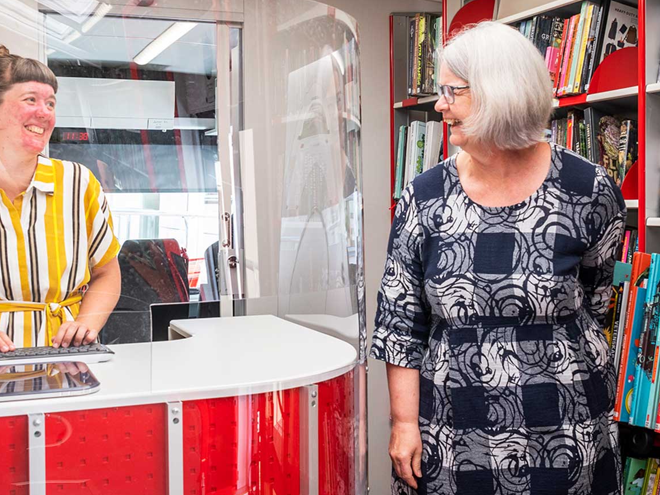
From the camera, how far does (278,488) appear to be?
135 centimetres

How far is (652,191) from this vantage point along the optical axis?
2.12 metres

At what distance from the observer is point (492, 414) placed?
51.2 inches

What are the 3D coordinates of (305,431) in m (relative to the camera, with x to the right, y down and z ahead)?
(-0.05, 0.34, 1.37)

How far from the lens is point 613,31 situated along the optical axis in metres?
2.37

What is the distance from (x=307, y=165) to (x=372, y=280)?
6.63 feet

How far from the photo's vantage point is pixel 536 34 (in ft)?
8.24

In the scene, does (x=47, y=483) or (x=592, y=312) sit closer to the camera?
(x=47, y=483)

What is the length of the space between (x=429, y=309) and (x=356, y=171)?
38cm

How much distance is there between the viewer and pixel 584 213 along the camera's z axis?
1330mm

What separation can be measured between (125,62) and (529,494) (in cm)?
99

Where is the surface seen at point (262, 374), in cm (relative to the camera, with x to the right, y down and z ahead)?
(-12, 23, 131)

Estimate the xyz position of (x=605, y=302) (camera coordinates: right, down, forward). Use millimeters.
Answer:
(506, 102, 1444)

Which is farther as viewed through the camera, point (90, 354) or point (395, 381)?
point (395, 381)

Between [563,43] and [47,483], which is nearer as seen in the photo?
[47,483]

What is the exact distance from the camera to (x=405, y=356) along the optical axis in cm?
135

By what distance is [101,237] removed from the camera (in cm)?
116

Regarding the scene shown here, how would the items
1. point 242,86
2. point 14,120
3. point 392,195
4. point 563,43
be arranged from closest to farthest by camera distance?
1. point 14,120
2. point 242,86
3. point 563,43
4. point 392,195

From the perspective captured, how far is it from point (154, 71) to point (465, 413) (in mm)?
780

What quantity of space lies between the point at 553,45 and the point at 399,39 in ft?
3.18

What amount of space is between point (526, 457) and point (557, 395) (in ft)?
0.39

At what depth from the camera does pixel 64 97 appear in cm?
110

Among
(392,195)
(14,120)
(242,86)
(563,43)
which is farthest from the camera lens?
(392,195)
